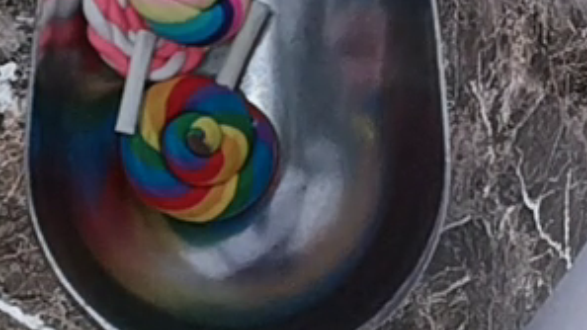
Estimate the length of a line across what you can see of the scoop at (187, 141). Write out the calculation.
Real size ~ 6.2 cm
Edges: (30, 141), (447, 141)
Apparent size = 447 - 30 = 417 px
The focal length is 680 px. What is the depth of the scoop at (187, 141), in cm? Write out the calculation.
Depth = focal length * real size / apparent size = 680 * 6.2 / 417 = 10.1 cm
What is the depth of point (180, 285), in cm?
9.4
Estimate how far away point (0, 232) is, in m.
0.23
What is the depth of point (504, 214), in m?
0.43
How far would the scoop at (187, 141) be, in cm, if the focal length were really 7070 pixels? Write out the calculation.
Depth = focal length * real size / apparent size = 7070 * 6.2 / 417 = 105.1 cm
